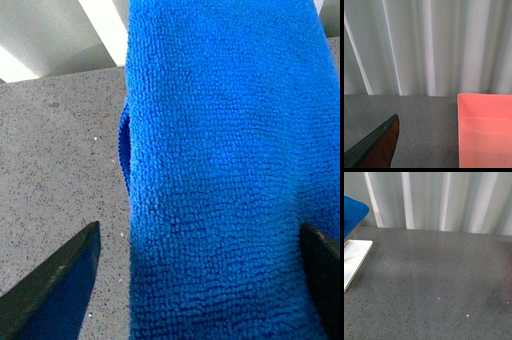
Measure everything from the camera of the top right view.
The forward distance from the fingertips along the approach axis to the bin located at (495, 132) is 24.3 cm.
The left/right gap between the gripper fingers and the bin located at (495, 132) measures 16.3 cm to the right.
